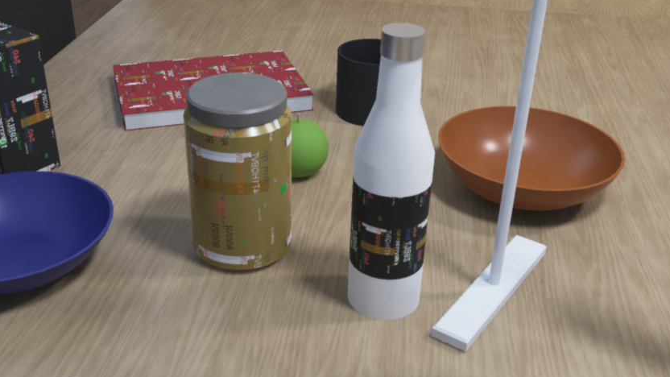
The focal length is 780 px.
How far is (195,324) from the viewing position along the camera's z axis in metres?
0.62

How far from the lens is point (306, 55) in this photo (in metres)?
1.12

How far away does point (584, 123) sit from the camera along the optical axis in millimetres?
836

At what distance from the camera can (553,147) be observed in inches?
33.57

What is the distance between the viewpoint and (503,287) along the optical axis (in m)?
0.65

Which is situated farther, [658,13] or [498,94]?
[658,13]

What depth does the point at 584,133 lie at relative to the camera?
836mm

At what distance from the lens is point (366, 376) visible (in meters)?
0.57

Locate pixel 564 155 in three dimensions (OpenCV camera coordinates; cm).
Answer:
(24.7, -3.5, 84.3)

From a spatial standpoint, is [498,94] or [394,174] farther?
[498,94]

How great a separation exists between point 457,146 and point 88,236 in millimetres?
387

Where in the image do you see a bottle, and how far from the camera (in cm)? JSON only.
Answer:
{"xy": [391, 184], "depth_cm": 56.3}

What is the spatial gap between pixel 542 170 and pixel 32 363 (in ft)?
1.77

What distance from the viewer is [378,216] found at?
579mm

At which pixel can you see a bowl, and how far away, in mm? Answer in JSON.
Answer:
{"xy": [33, 228], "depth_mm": 716}

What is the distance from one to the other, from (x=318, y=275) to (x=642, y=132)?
0.48m

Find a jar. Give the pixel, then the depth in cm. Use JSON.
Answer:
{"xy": [239, 170], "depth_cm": 61.9}

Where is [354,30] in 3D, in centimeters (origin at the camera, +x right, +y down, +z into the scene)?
(3.1, -24.8, 122.4)

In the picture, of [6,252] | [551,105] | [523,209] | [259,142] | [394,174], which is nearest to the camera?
[394,174]

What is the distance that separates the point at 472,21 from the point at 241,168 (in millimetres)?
768
